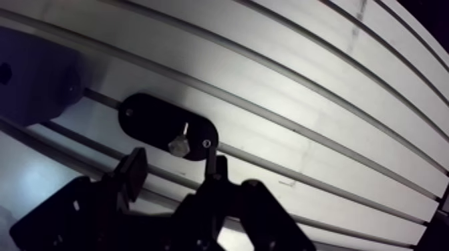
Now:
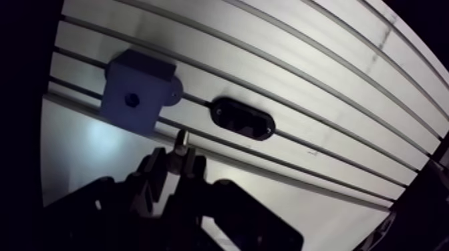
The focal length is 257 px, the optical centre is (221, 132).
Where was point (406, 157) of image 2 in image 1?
[422, 180]
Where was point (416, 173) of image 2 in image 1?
[437, 203]
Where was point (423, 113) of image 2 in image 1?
[433, 113]
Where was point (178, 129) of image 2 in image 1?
[82, 146]
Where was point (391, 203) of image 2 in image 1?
[411, 250]
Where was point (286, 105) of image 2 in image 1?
[236, 106]
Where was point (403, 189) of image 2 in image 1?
[424, 228]
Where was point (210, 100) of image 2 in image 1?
[120, 99]
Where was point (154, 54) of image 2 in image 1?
[57, 39]
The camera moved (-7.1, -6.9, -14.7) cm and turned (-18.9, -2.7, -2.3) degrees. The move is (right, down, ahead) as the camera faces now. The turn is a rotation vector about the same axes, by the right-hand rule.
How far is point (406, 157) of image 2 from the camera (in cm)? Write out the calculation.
Same point in image 1: (422, 180)
Lens distortion: too large to triangulate
Depth by eye ~ 45.9 cm
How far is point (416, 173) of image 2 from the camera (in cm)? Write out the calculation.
Same point in image 1: (437, 203)
Lens distortion: too large to triangulate
Depth by eye ~ 49.1 cm
